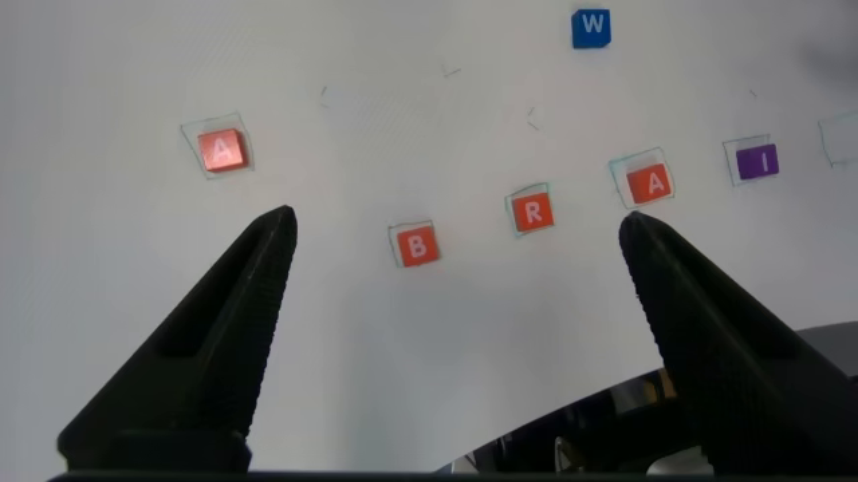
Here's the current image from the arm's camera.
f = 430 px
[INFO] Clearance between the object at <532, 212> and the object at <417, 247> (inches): 3
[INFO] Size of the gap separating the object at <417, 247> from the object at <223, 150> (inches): 5
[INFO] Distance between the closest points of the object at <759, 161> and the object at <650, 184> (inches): 3
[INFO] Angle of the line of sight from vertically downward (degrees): 9
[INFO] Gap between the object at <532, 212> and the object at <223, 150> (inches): 9
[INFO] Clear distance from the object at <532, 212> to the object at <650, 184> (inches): 3
